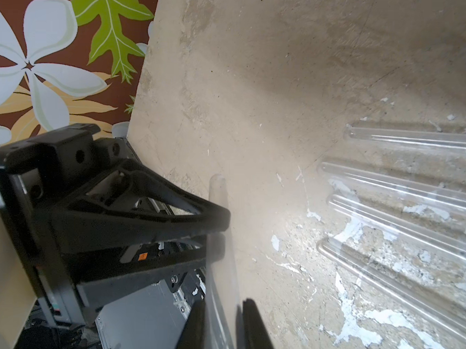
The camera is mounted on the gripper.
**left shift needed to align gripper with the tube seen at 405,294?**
Nope.

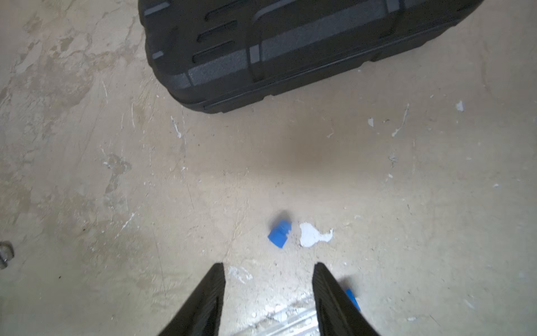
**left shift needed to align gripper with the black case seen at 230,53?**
Yep.

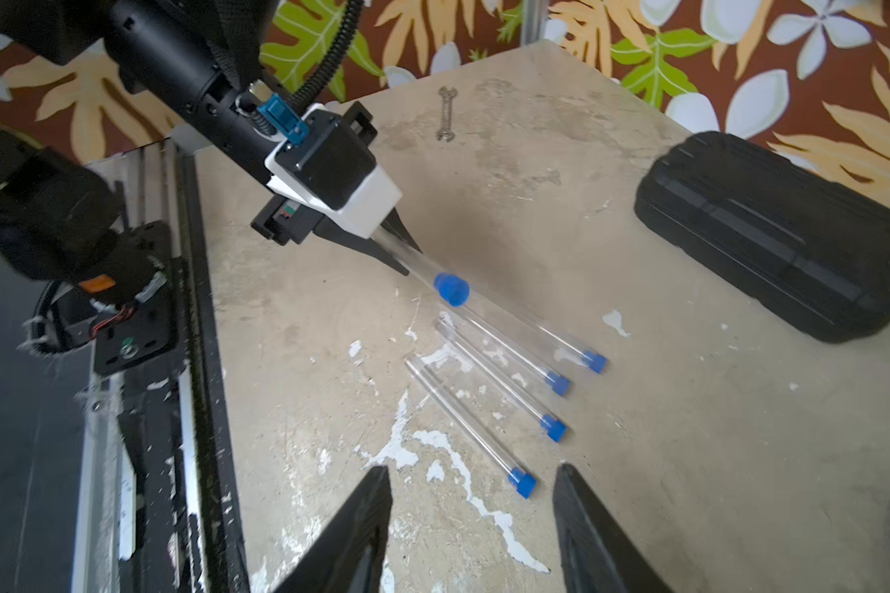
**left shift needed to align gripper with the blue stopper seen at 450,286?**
Yep.

